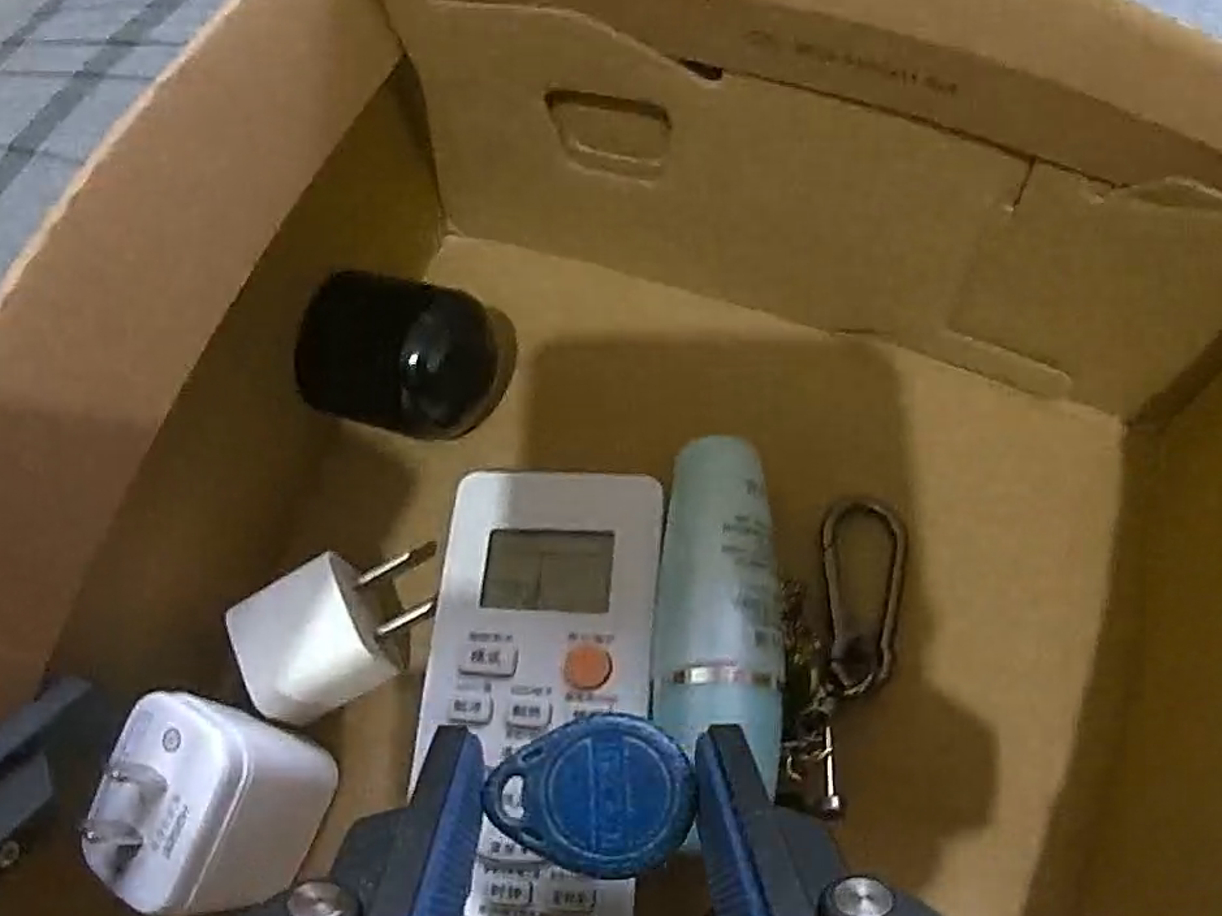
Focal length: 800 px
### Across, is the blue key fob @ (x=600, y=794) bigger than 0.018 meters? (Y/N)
Y

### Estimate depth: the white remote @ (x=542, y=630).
6.5 inches

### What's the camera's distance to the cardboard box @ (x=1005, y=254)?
5.8 inches

